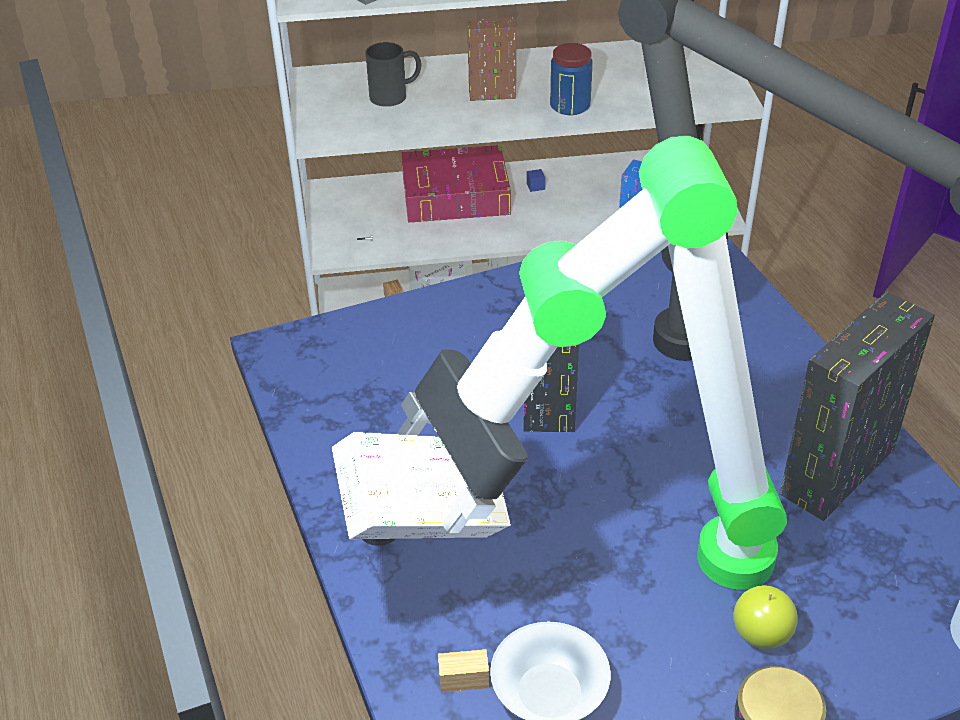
Prompt: Is the box located at (403, 488) in excess of 0.51 m from the lens? Yes or no?
Response: yes

Prompt: Not the pixel distance, the real one: how far is the bowl located at (550, 672) from the block located at (463, 670)? (Unit: m)
Response: It's about 0.09 m.

Prompt: I'd like the distance from the camera to point (830, 511). (Unit: m)
Response: I'd say 1.41 m.

Prompt: Depth to the block located at (463, 670), please. (Unit: m)
Response: The block located at (463, 670) sits about 1.24 m away.

Prompt: Please report how much more distance separates the camera from point (588, 593) than from point (648, 197). (Unit: m)
Response: Estimated 0.33 m.

Prompt: Is the gap between the camera and the bowl located at (550, 672) smaller than 2.4 m? Yes or no?
Response: yes

Prompt: Point (522, 245) is how far from the camera? (Unit: m)
Response: 2.42 m or so.

Prompt: Could you estimate how far point (493, 196) is from the camera? (Unit: m)
Response: Its depth is about 2.46 m.

